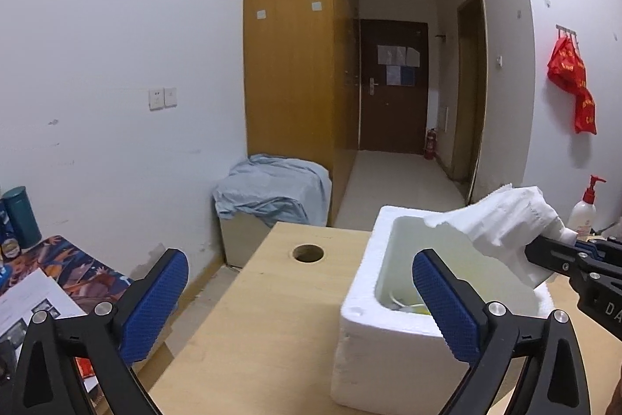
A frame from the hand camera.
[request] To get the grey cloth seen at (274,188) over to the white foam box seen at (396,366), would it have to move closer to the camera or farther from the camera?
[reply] closer
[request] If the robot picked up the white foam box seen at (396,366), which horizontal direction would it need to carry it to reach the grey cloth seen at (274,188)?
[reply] left
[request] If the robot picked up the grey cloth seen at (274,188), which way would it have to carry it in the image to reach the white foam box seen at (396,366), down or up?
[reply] down
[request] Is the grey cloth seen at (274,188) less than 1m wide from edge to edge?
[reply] Yes
